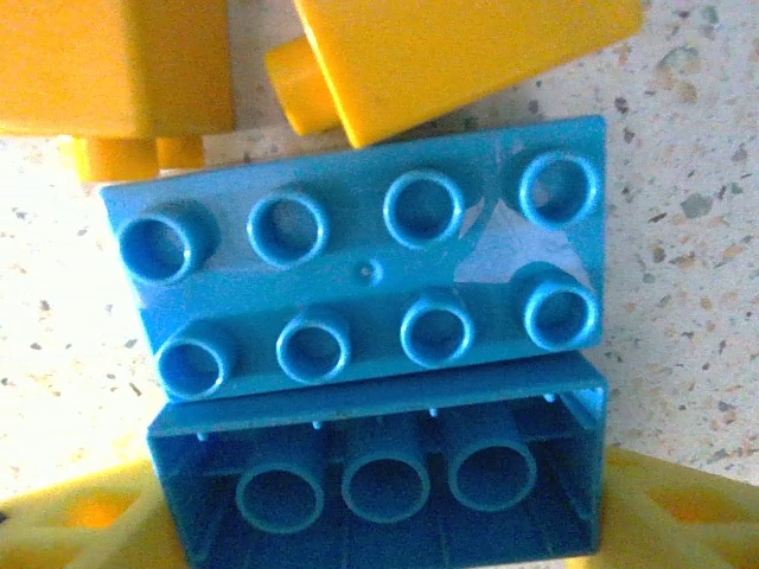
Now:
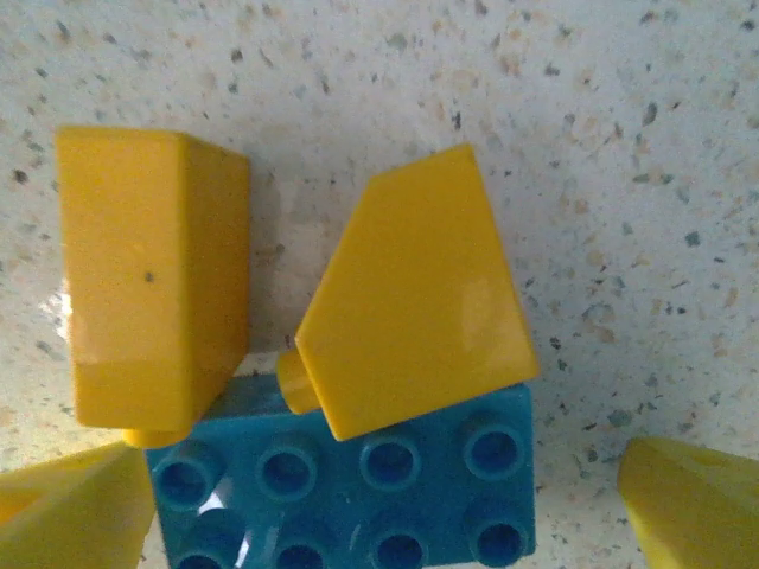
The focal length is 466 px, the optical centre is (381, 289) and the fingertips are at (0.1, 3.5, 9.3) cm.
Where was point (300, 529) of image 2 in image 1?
[311, 309]
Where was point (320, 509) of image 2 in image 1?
[336, 284]
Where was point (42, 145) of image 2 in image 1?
out of view
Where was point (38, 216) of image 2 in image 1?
out of view
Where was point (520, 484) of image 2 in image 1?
[589, 234]
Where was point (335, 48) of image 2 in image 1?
out of view
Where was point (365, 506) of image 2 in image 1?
[394, 277]
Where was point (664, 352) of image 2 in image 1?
[757, 116]
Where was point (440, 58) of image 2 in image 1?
out of view
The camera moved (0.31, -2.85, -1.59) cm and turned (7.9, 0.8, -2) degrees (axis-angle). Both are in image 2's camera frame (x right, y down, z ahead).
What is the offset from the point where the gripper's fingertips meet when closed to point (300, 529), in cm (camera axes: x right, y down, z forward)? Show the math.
Same point in image 1: (311, 309)
Lens distortion: small
Corrected for the turn = (311, 309) rotated by (-7.9, -0.8, 2) degrees = (301, 372)
Shift in y = 372 − 529 = -157 px
Pixels from centre = 372 − 289 = 83 px
Depth = (focal length × move down − pixels from centre × move ahead) / shift = (466 × (-2.85) − 83 × (-1.59)) / (-157) = (-1328.1 − (-131.97)) / (-157) = -1196.13 / (-157) = 7.6 cm
Right of the camera = (x − centre x) × depth / focal length = (300 − 381) × 7.6 / 466 = -1.3 cm
Down from the camera = (y − centre y) × depth / focal length = (529 − 289) × 7.6 / 466 = 3.9 cm
Offset = (right, down, depth) − fingertips = (-1.3, 3.9, 7.6) − (0.1, 3.5, 9.3) = (-1.4, 0.4, -1.7) cm
Would the fingertips close on that exact spot? yes
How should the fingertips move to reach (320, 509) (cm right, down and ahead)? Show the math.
Same point in image 1: (336, 284)
Lens distortion: small
Corrected for the turn = (336, 284) rotated by (-7.9, -0.8, 2) degrees = (328, 347)
Shift in y = 347 − 509 = -162 px
Pixels from centre = 347 − 289 = 58 px
Depth = (focal length × move down − pixels from centre × move ahead) / shift = (466 × (-2.85) − 58 × (-1.59)) / (-162) = (-1328.1 − (-92.22)) / (-162) = -1235.88 / (-162) = 7.6 cm
Right of the camera = (x − centre x) × depth / focal length = (320 − 381) × 7.6 / 466 = -1.0 cm
Down from the camera = (y − centre y) × depth / focal length = (509 − 289) × 7.6 / 466 = 3.6 cm
Offset = (right, down, depth) − fingertips = (-1.0, 3.6, 7.6) − (0.1, 3.5, 9.3) = (-1.1, 0.1, -1.7) cm
Would the fingertips close on that exact spot? yes
